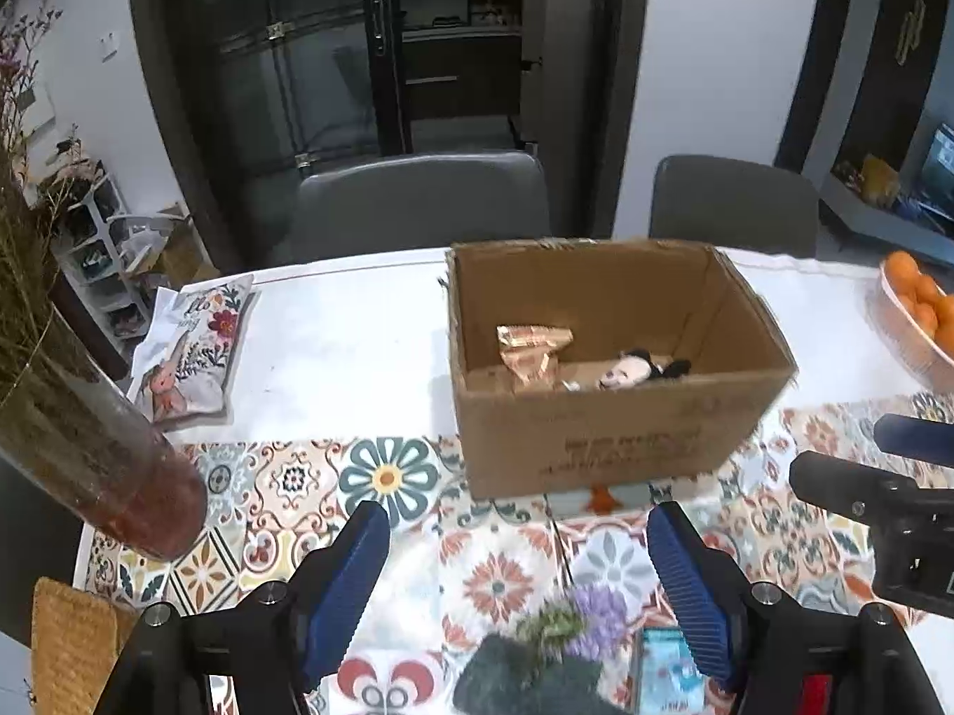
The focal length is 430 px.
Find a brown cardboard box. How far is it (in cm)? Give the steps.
Position in the image: (672, 300)
Endpoints: (609, 242), (636, 481)
Apparent size = √((636 - 609)² + (481 - 242)²) = 241 px
True size ≈ 19.7 cm
Distance from the camera = focal length × true size / apparent size = 430 × 19.7 / 241 = 35.1 cm
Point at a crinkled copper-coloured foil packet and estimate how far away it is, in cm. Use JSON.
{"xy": [528, 348], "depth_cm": 38.3}
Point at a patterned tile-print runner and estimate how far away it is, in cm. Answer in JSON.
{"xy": [470, 566], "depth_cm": 32.2}
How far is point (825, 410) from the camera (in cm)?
41.8
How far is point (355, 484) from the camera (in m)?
0.360
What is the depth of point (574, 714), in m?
0.206
